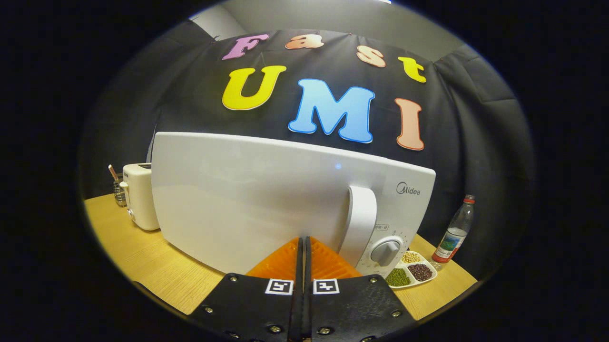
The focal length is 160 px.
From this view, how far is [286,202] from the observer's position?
0.133 m

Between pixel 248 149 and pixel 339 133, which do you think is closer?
pixel 248 149

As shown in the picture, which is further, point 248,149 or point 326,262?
point 248,149

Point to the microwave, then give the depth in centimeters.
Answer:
[399, 209], 13.0 centimeters

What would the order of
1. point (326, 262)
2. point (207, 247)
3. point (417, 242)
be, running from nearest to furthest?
point (326, 262)
point (207, 247)
point (417, 242)

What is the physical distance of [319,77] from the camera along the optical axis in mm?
563

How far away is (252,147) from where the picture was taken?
0.127 metres

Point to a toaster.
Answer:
(139, 202)

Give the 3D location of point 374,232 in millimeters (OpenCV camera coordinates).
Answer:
(64, 63, 135)

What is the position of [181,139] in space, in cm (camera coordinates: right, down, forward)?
(-14.7, -5.0, 12.9)

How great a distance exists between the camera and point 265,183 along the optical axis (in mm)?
131

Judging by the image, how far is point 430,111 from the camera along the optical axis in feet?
1.809

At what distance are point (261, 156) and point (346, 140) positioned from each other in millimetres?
497

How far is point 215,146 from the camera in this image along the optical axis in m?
0.128

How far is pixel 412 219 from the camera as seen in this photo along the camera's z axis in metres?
0.132

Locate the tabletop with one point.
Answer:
(142, 261)

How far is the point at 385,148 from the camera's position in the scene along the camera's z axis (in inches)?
22.31

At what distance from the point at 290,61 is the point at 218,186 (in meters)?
0.803

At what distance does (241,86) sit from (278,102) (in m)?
0.241

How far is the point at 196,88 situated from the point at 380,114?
38.79 inches
